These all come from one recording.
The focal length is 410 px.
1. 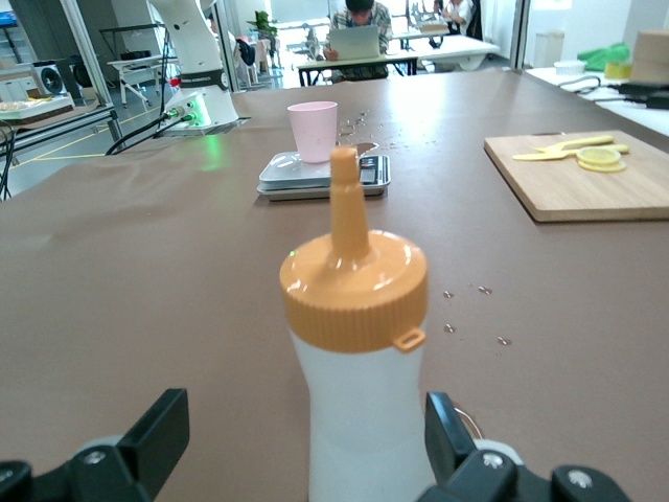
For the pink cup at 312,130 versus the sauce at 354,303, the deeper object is the pink cup.
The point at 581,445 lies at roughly 9.5 inches from the camera.
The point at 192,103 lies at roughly 42.4 inches from the camera.
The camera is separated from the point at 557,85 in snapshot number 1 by 48.6 inches.
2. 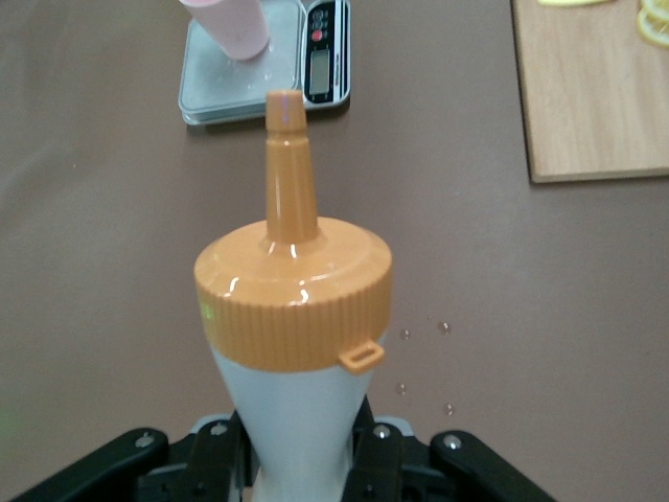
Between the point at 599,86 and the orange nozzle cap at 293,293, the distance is 16.6 inches.
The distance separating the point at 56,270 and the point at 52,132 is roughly 8.0 inches.
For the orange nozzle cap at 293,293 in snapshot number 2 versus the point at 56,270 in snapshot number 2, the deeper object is the point at 56,270 in snapshot number 2.
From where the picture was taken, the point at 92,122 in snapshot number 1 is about 70.3 inches away.
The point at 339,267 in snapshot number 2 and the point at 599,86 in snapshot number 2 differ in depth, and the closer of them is the point at 339,267 in snapshot number 2.
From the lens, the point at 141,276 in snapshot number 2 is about 17.9 inches away.
